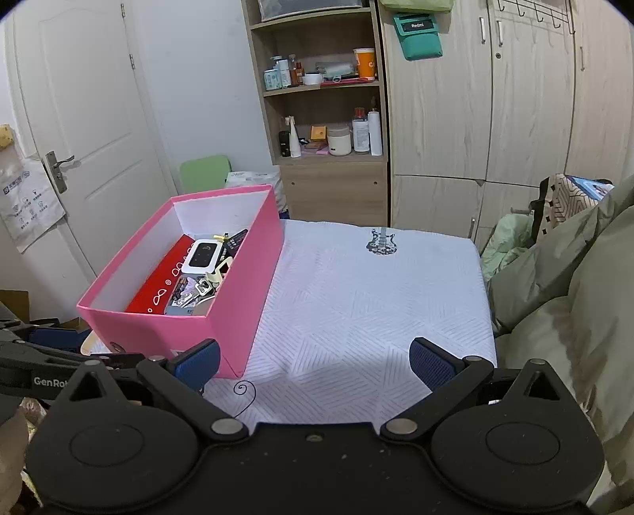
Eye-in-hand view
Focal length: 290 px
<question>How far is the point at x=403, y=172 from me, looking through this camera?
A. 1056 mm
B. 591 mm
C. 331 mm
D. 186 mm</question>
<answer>A</answer>
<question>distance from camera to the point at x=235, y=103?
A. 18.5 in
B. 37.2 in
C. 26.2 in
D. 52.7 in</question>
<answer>D</answer>
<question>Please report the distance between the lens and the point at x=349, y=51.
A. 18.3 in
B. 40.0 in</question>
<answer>B</answer>
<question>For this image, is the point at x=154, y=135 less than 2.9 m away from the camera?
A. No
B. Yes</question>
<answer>B</answer>
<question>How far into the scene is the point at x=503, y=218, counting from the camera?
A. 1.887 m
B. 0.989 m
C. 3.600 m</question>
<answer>B</answer>
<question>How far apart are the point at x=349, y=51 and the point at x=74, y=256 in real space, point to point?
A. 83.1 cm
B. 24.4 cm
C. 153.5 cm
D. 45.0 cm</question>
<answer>C</answer>
